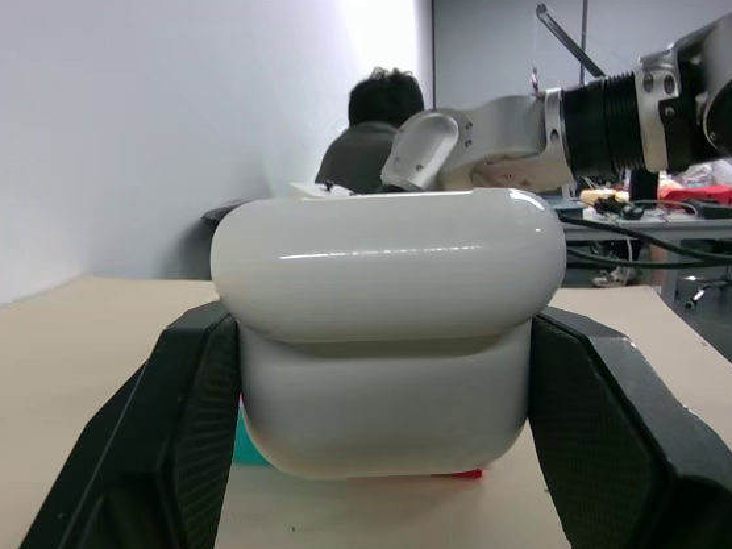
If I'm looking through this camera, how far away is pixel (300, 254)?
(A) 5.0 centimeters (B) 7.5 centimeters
(B) 7.5 centimeters
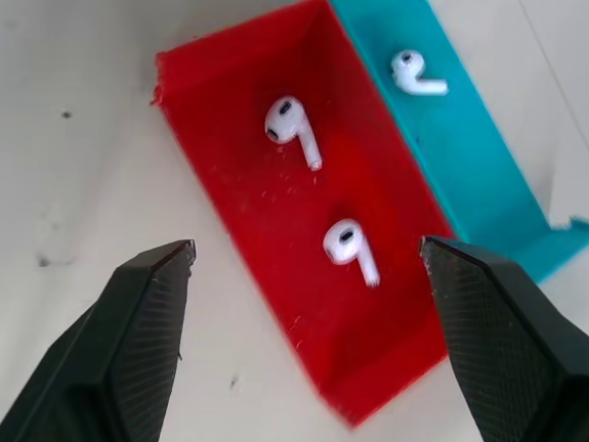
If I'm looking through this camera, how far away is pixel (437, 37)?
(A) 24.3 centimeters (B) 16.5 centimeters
(A) 24.3 centimeters
